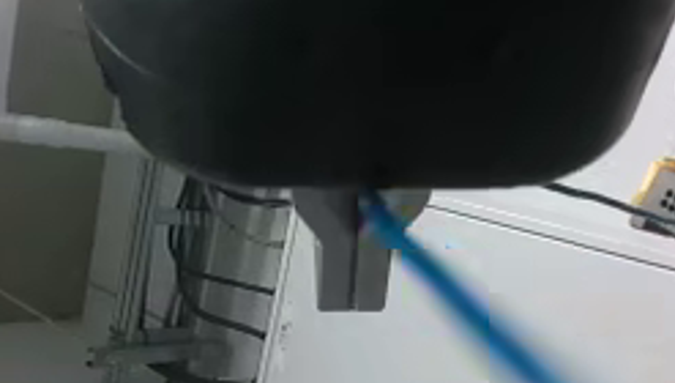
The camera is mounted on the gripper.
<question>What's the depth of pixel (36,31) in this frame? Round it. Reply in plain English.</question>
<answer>The depth is 225 cm.</answer>
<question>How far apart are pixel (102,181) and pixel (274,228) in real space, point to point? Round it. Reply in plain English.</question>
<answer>Close to 83 cm.</answer>
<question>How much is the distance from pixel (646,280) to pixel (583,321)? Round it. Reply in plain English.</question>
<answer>Roughly 11 cm in a straight line.</answer>
